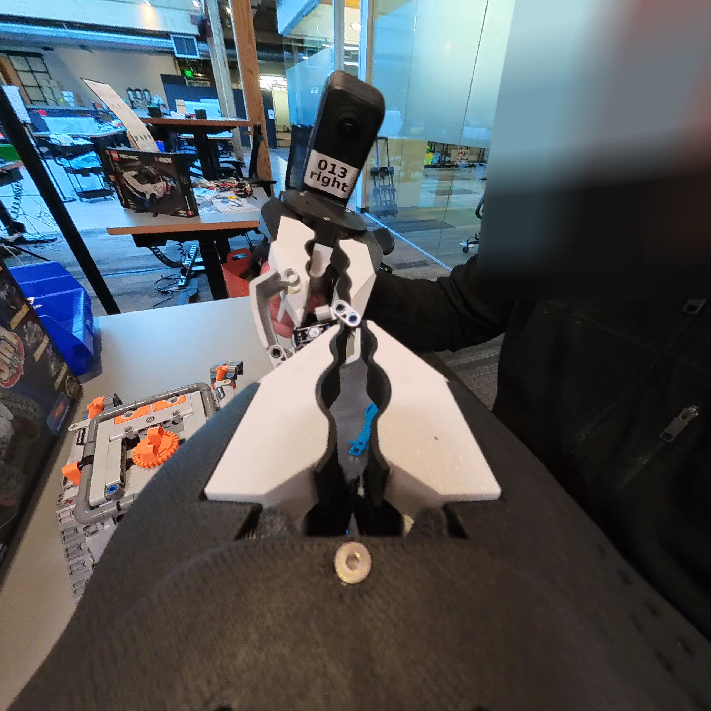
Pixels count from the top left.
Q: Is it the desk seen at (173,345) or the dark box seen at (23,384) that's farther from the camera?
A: the desk
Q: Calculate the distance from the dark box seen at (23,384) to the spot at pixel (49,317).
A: about 10.8 centimeters
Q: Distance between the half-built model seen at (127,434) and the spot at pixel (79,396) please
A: about 27.3 centimeters
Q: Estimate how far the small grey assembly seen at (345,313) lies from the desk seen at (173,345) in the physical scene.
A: about 46.3 centimeters
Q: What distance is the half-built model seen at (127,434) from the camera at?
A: about 22.2 centimeters
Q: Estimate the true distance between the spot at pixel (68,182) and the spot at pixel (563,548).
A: about 643.0 centimeters
